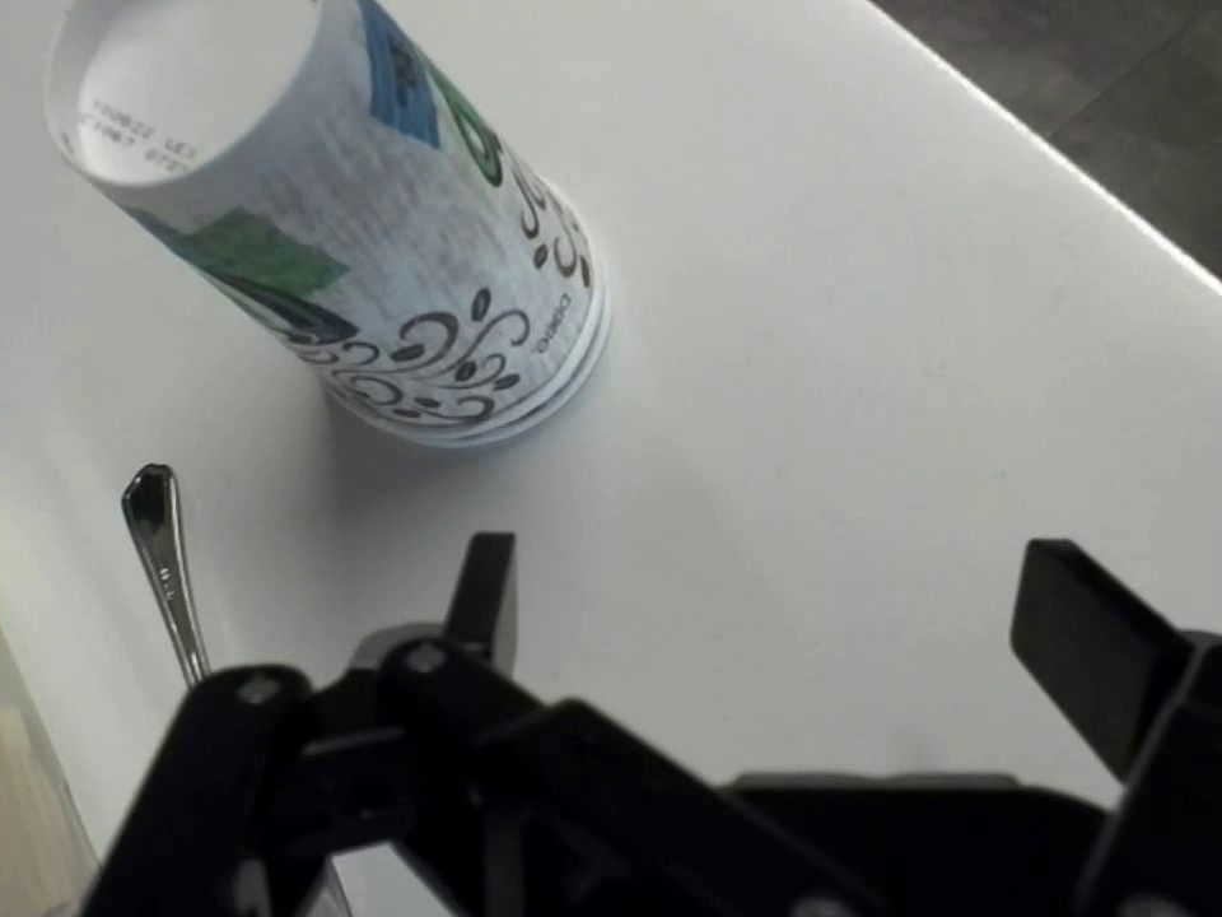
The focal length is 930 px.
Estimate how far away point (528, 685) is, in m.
0.239
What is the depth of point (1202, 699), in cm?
10.3
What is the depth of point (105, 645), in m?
0.287
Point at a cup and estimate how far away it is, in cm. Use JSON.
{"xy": [260, 119], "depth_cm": 15.5}
